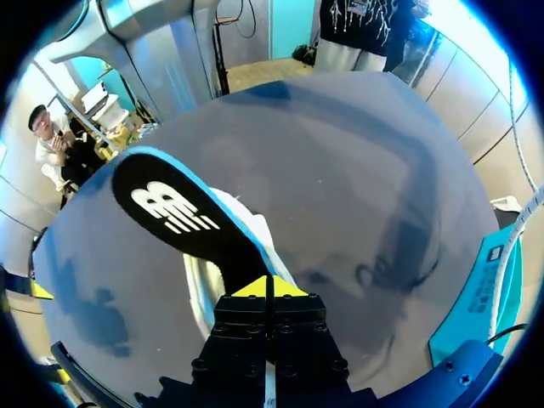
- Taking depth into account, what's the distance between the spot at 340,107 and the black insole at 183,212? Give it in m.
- 0.373 meters
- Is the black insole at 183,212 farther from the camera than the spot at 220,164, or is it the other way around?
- the spot at 220,164
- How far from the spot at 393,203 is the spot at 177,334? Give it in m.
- 0.385 meters
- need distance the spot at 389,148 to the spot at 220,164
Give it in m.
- 0.321 meters
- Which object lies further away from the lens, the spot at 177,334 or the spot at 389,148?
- the spot at 389,148
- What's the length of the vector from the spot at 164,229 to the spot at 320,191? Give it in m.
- 0.206 meters
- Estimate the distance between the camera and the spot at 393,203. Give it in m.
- 0.246 meters
